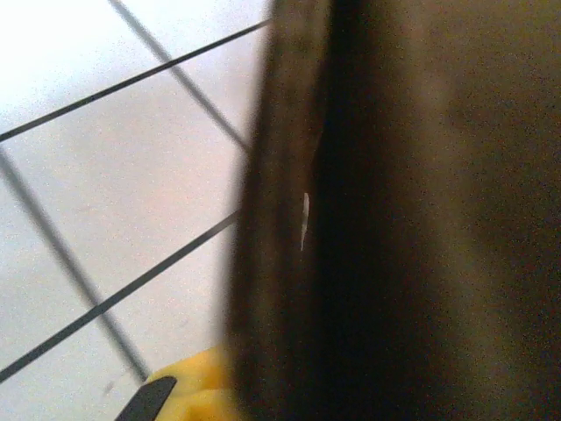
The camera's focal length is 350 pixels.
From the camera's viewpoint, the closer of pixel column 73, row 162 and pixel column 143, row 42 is pixel column 73, row 162.
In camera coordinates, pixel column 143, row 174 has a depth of 17.1 centimetres.
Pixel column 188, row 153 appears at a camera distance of 18.0 centimetres.
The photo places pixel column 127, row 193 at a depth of 16.6 centimetres.
